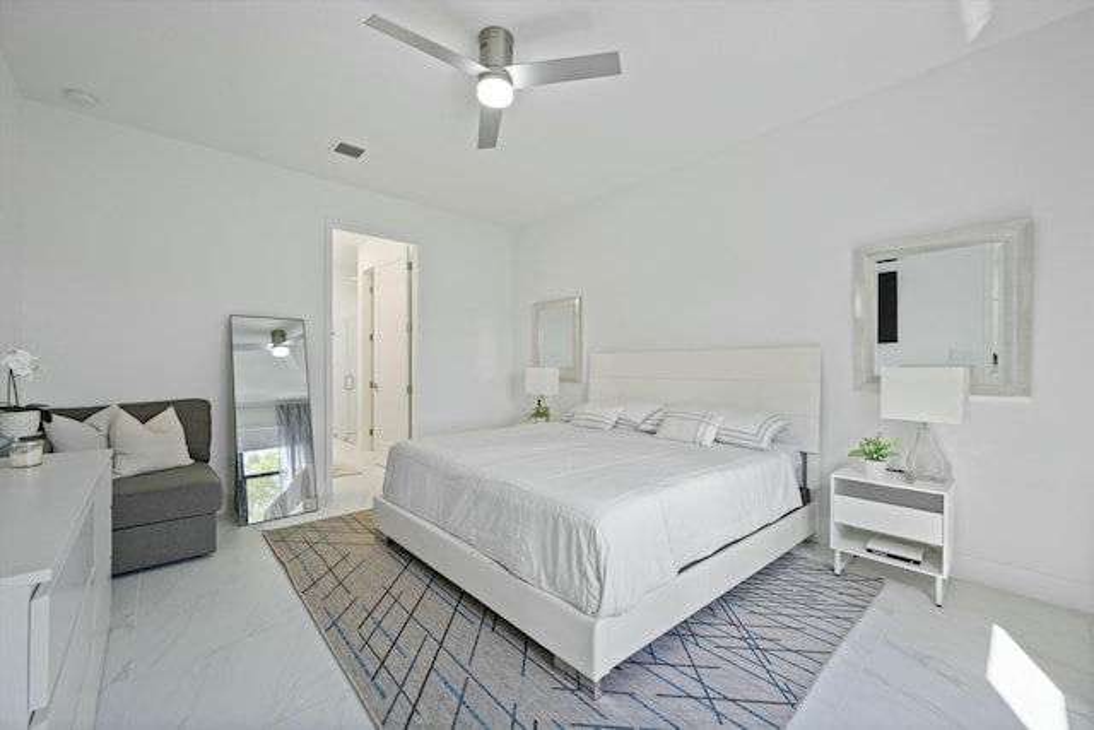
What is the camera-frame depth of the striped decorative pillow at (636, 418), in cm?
376.0
